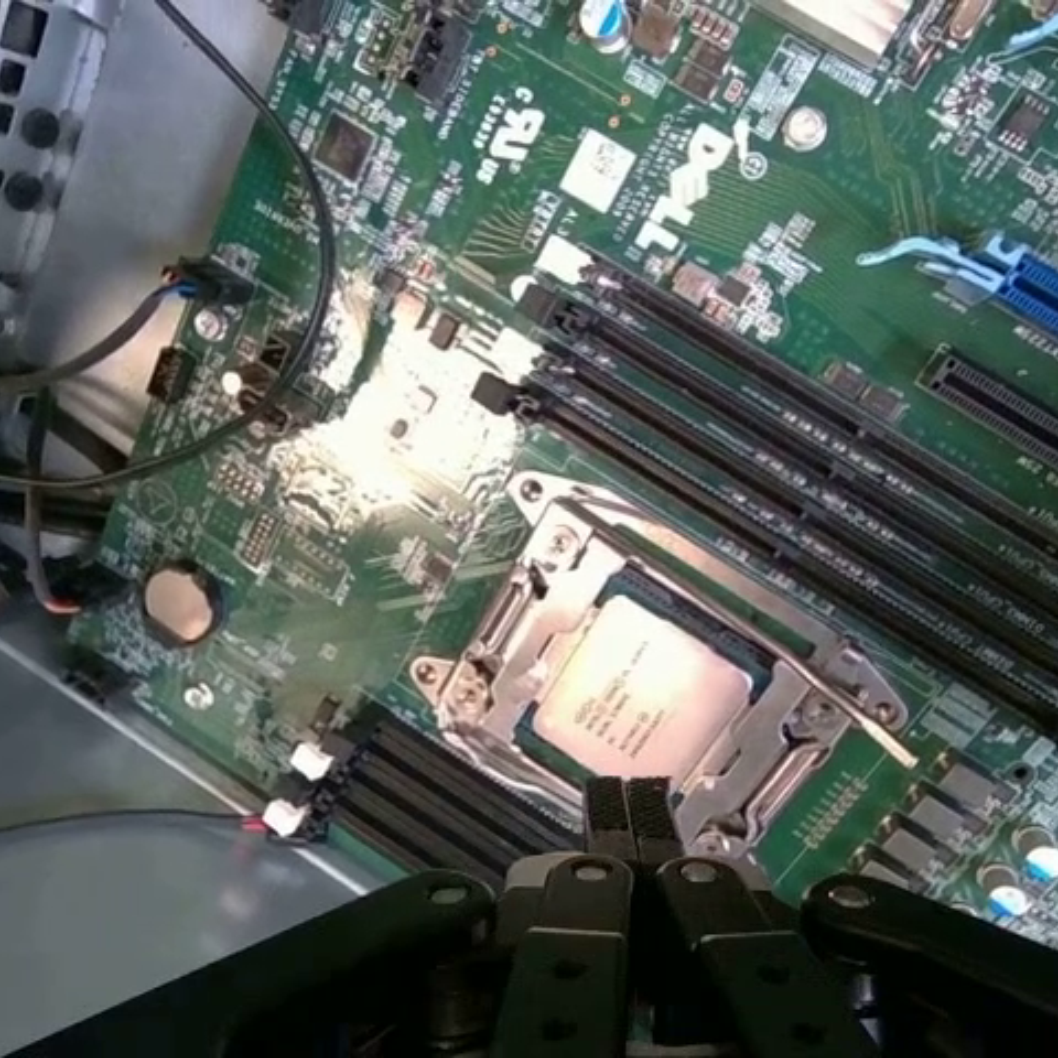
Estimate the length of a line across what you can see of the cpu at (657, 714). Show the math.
True size ≈ 3.6 cm
Endpoints: (572, 657), (705, 746)
Size in pixels = √((705 − 572)² + (746 − 657)²) = 160 px
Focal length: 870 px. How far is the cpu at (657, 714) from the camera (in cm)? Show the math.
Distance from the camera = focal length × true size / size in pixels = 870 × 3.6 / 160 = 19.6 cm
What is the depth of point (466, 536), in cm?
20.6
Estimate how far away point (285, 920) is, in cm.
21.4
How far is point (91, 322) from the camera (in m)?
0.231
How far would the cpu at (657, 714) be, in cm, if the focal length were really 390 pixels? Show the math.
Distance from the camera = focal length × true size / size in pixels = 390 × 3.6 / 160 = 8.8 cm
